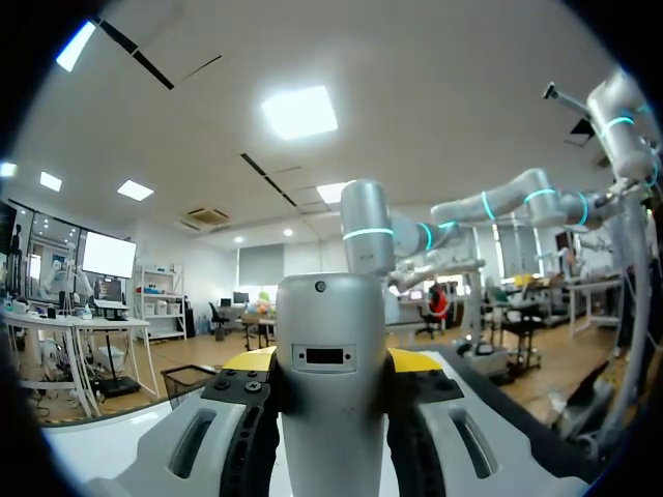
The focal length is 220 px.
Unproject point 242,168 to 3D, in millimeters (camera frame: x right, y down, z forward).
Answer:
(-1238, -1159, 2554)

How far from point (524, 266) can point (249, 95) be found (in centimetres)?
536.5

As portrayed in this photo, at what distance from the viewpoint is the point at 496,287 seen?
197.5 cm

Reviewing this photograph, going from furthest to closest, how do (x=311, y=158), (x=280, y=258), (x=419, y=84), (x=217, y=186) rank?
(x=280, y=258) > (x=217, y=186) > (x=311, y=158) > (x=419, y=84)

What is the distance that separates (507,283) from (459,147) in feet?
10.66

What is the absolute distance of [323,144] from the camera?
7.548 feet

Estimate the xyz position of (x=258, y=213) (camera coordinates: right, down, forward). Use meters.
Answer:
(-1.542, -0.830, 4.096)

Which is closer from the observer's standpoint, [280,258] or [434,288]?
[434,288]

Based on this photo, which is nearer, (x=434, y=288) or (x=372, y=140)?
(x=372, y=140)

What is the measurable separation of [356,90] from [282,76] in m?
0.67

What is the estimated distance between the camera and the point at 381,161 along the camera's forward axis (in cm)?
266.8

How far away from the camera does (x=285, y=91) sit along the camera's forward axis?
149.3cm

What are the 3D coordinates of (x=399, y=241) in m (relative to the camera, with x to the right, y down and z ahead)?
(0.140, -0.031, 0.477)

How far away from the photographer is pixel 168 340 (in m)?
3.27

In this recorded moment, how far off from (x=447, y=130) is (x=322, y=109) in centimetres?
142.7

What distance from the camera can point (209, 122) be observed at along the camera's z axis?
1644 mm

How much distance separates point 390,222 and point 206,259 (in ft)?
18.77

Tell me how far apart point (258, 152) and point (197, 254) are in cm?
372.3

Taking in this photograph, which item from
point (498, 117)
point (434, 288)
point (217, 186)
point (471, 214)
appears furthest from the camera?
point (434, 288)

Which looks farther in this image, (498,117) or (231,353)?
(231,353)

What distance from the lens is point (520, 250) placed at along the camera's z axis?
3470mm

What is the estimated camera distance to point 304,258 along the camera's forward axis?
5328mm

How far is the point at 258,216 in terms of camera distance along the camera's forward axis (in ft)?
13.99
